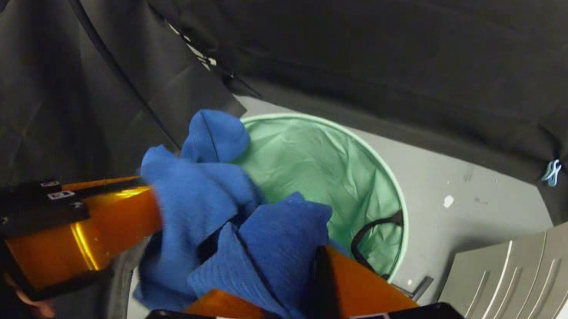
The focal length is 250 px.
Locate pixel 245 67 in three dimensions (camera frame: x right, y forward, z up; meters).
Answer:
(-0.181, 1.052, 0.477)

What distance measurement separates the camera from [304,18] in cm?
67.1

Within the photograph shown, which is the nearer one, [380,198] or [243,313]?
[243,313]

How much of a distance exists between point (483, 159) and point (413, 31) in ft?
2.431

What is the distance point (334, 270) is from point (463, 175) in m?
1.086

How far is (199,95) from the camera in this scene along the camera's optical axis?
1.044m

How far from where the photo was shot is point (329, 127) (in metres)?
0.462

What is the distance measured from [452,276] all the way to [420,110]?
74.5cm

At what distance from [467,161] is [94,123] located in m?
1.620

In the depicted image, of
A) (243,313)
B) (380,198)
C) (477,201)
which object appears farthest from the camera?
(477,201)

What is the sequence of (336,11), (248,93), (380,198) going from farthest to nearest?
(248,93), (336,11), (380,198)

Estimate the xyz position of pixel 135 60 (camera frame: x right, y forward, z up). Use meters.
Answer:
(-0.580, 0.753, 0.427)

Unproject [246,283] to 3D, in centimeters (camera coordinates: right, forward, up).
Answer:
(-1.8, 10.1, -6.6)

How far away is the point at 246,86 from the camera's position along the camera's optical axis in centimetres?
119.0

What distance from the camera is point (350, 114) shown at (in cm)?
104.6

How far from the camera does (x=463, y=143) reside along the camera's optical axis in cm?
83.4

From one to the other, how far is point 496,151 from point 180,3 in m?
1.517

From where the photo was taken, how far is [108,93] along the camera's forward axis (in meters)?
0.733

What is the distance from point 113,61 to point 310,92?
83.1 centimetres

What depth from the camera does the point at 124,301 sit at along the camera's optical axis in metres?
0.782

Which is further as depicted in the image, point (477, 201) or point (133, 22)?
point (477, 201)

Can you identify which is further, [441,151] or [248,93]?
[248,93]

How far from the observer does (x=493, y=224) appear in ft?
2.502
